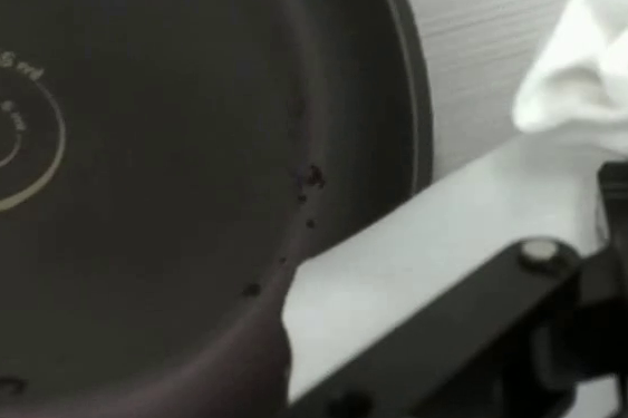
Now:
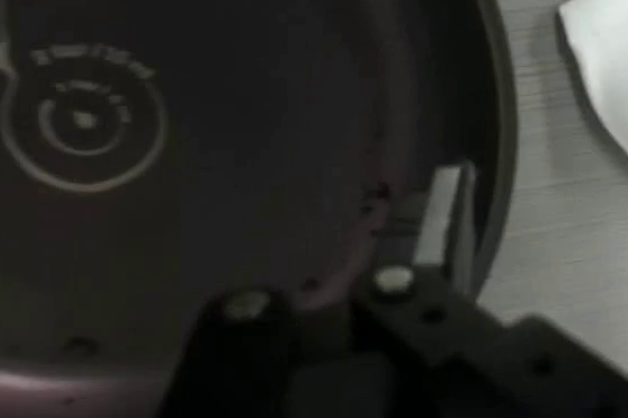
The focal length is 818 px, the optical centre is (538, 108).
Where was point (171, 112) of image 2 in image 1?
[70, 114]
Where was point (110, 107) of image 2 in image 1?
[4, 116]
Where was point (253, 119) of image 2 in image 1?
[162, 113]
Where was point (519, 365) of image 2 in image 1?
on the gripper
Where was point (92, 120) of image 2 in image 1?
out of view
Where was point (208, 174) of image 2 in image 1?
[122, 179]
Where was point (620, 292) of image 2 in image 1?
hidden
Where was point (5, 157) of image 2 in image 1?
out of view
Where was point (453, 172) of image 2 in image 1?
on the gripper
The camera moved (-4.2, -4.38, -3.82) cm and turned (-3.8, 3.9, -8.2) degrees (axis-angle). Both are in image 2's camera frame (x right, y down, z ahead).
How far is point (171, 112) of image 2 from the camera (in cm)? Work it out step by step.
Same point in image 1: (70, 114)
Lens distortion: small
Corrected for the turn = (70, 114) rotated by (3.8, -3.9, 8.2) degrees = (-1, -15)
Shift in x = -1 - 171 = -172 px
Pixels from centre = -1 - 538 = -539 px
Depth = (focal length * move right - pixels from centre * move ahead) / shift = (818 * (-4.2) - (-539) * (-3.82)) / (-172) = (-3435.6 - 2058.98) / (-172) = -5494.58 / (-172) = 31.9 cm
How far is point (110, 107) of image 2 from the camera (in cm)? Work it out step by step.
Same point in image 1: (4, 116)
Lens distortion: small
Corrected for the turn = (4, 116) rotated by (3.8, -3.9, 8.2) degrees = (-73, -24)
Shift in x = -73 - 110 = -183 px
Pixels from centre = -73 - 538 = -611 px
Depth = (focal length * move right - pixels from centre * move ahead) / shift = (818 * (-4.2) - (-611) * (-3.82)) / (-183) = (-3435.6 - 2334.02) / (-183) = -5769.62 / (-183) = 31.5 cm
